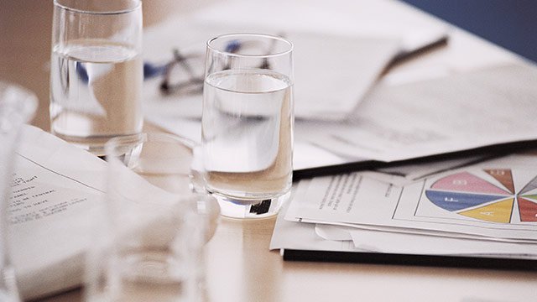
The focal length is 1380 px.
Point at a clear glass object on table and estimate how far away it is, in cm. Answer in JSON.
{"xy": [247, 122], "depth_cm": 92.9}
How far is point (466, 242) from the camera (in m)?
0.910
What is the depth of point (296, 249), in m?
0.900
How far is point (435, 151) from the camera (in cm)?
104.7
